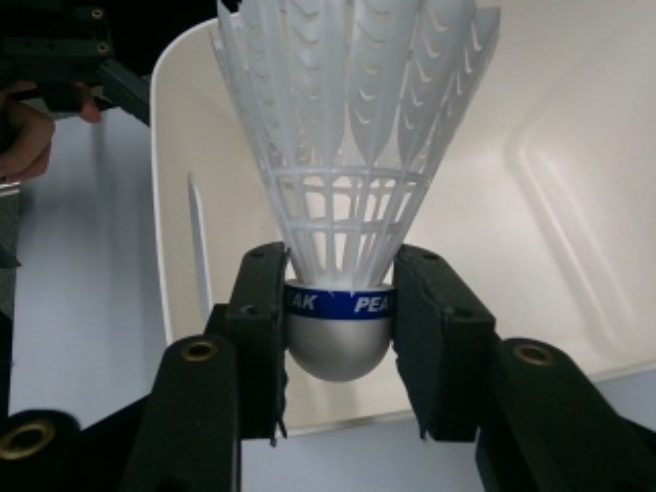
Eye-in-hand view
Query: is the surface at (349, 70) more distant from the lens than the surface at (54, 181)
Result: No
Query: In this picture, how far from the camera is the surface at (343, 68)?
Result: 7.4cm
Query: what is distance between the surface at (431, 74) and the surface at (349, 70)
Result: 1.4cm
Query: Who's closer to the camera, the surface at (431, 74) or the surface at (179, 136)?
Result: The surface at (431, 74)
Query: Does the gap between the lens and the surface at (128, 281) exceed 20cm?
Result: Yes
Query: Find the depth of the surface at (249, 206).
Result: 29.9cm
